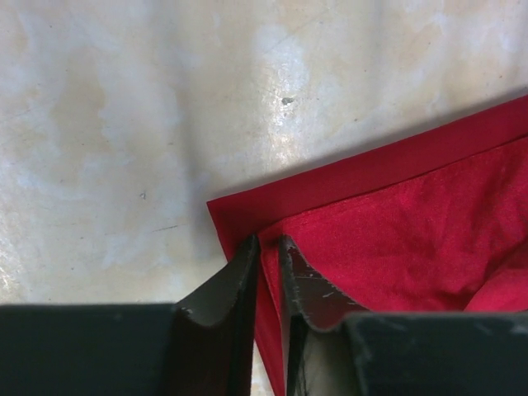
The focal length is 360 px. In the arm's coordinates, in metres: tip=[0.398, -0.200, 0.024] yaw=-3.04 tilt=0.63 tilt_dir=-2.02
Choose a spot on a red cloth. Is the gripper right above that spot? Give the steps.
Red cloth: pixel (443, 222)
Spot straight below the gripper: (265, 240)
Gap right in the picture ≈ 0.098 m
Gap up in the picture ≈ -0.005 m (measured parallel to the ground, though from here the point appears above the landing spot)
Picture right, in the arm's axes = (cos(yaw), sin(yaw)) = (cos(-3.04), sin(-3.04)) = (-0.995, -0.101)
Picture up, in the arm's axes = (-sin(yaw), cos(yaw)) = (0.101, -0.995)
Move = gap right × picture right + gap up × picture up = 0.098 × (-0.995, -0.101) + (-0.005) × (0.101, -0.995) = (-0.098, -0.005) m
Goal = tip + move = (0.398, -0.200) + (-0.098, -0.005) = (0.300, -0.205) m
Distance to move = √((-0.098)² + (-0.005)²) = 0.098 m
Lined up (within 0.02 m)? 0.098 ≥ 0.02, so no
